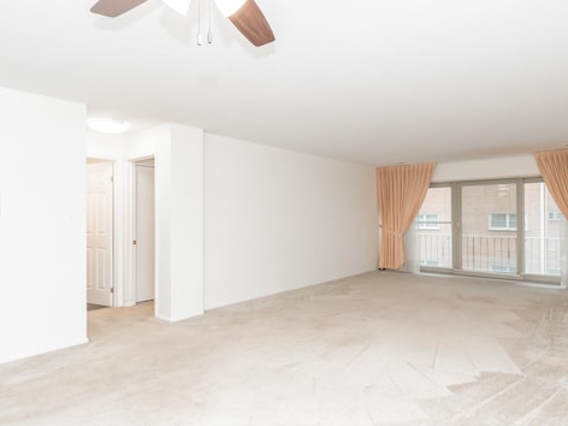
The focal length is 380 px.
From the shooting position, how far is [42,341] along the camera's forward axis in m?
3.62

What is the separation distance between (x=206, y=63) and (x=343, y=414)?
257cm

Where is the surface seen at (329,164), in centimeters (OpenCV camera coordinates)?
(88, -93, 715)

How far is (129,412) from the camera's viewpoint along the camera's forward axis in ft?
8.11

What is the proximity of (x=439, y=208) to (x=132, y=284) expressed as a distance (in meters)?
5.94

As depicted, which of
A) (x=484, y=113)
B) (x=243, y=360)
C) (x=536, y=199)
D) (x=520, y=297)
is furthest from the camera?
(x=536, y=199)

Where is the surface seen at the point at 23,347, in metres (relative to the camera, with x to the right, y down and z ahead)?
(-2.28, 1.18, 3.50)

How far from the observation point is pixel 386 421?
2221 millimetres

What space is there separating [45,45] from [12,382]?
245 centimetres

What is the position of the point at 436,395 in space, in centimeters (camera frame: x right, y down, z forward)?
(106, 127, 252)

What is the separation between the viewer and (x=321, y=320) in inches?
175

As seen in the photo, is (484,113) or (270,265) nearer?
(484,113)

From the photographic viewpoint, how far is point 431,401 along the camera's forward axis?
2.44 metres

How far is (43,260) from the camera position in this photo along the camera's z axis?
11.9ft

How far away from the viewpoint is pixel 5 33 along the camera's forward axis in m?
2.43

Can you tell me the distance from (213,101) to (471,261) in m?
6.02

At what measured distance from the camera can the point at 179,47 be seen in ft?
8.37

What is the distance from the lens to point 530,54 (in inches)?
97.4

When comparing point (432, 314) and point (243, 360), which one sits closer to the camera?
point (243, 360)

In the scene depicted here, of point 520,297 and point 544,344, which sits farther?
point 520,297

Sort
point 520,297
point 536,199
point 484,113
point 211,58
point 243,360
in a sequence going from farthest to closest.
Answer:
point 536,199
point 520,297
point 484,113
point 243,360
point 211,58

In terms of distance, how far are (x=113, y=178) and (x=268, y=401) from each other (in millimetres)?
4029

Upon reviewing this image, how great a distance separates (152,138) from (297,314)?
290cm
